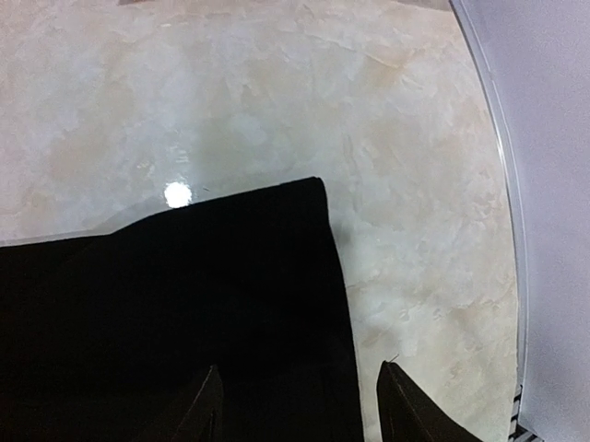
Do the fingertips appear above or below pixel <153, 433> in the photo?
In the photo, the fingertips are above pixel <153, 433>.
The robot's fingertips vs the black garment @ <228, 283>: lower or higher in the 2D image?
In the 2D image, the robot's fingertips appear lower than the black garment @ <228, 283>.
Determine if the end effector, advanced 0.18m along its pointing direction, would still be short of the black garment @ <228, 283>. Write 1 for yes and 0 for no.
0
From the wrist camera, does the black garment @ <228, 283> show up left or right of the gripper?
Confirmed: left.
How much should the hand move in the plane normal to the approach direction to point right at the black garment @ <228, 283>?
It's 0.041m to the left and 0.021m down.
